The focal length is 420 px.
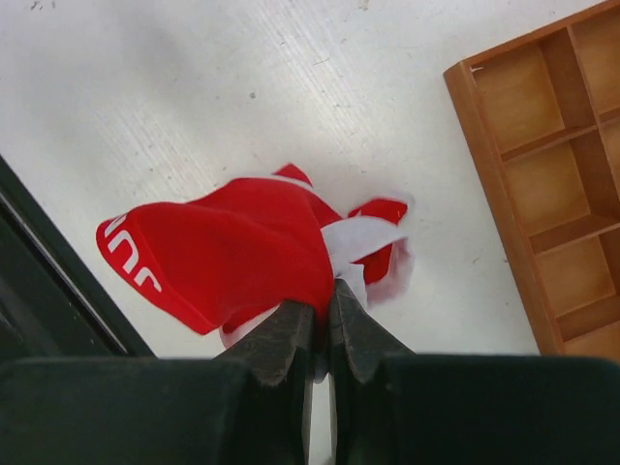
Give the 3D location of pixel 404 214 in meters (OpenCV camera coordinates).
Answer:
(0.087, -0.016, 0.384)

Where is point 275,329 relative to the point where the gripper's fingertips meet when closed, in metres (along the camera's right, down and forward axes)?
(-0.011, 0.003, -0.057)

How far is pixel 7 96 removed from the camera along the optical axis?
385mm

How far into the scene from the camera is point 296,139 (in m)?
0.382

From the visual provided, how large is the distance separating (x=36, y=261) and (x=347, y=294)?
0.399m

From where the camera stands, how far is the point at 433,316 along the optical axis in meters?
0.405

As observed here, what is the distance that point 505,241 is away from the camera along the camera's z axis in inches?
14.97

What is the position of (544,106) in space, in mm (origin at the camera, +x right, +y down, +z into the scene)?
(211, -113, 365)

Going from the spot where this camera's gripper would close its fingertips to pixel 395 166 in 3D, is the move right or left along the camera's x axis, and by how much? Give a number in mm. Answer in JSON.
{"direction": "right", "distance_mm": 75}

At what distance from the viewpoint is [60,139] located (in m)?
0.390

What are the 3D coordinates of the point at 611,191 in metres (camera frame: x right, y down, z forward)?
(0.253, -0.034, 0.337)

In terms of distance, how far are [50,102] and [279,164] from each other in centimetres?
21.2

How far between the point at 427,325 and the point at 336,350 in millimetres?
352

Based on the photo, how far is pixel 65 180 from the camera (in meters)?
0.396

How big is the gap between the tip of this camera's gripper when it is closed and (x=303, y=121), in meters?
0.259

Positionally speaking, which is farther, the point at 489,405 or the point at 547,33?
the point at 547,33

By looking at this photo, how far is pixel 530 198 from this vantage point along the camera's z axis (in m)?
0.379

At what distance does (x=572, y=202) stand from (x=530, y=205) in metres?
0.040

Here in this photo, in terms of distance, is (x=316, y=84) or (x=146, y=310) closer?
(x=316, y=84)

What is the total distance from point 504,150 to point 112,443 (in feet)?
1.319

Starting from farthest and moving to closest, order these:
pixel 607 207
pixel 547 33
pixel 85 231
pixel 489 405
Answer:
pixel 85 231 → pixel 607 207 → pixel 547 33 → pixel 489 405

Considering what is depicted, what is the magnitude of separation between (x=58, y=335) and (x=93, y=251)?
95 millimetres

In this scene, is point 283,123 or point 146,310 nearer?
point 283,123

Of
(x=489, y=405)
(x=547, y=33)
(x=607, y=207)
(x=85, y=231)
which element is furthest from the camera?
(x=85, y=231)

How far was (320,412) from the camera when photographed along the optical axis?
93 millimetres

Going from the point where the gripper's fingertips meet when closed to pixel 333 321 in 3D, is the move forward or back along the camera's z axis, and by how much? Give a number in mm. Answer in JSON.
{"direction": "back", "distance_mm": 52}

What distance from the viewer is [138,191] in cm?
39.5
